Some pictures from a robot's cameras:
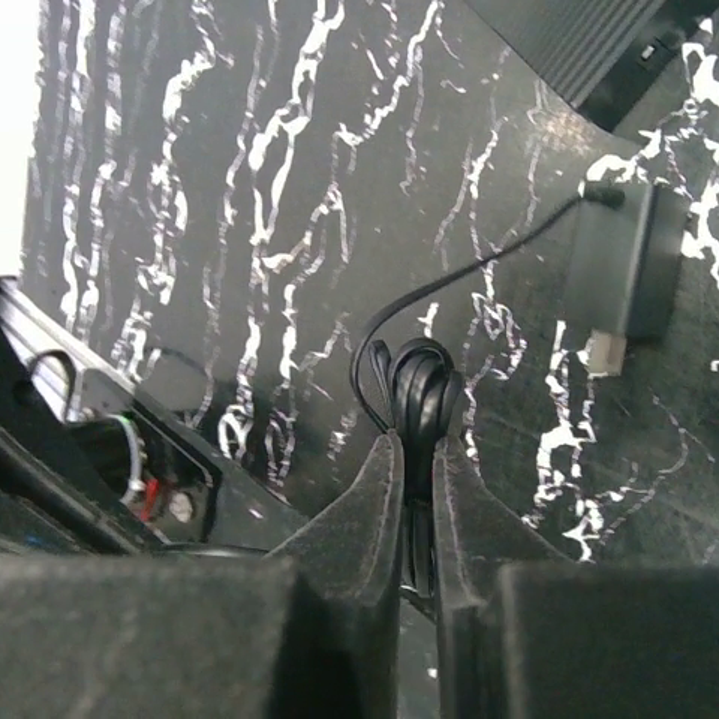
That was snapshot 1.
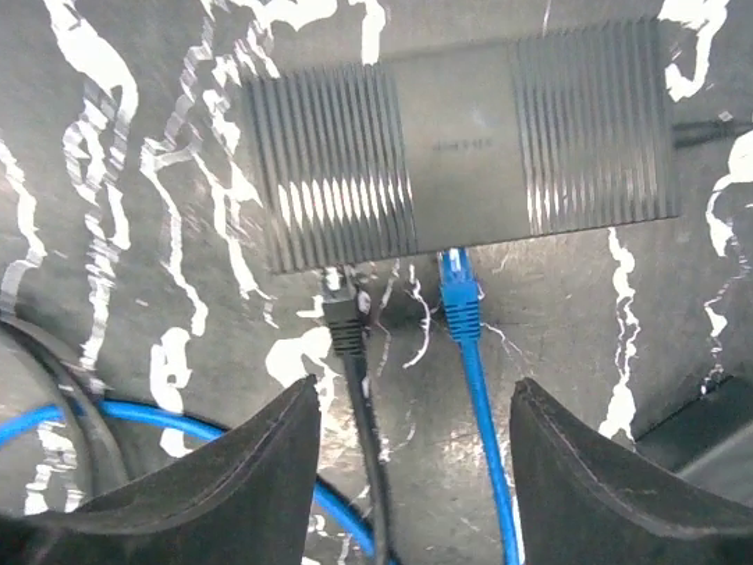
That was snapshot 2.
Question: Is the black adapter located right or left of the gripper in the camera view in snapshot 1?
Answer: right

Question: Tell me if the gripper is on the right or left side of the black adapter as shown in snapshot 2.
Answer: left

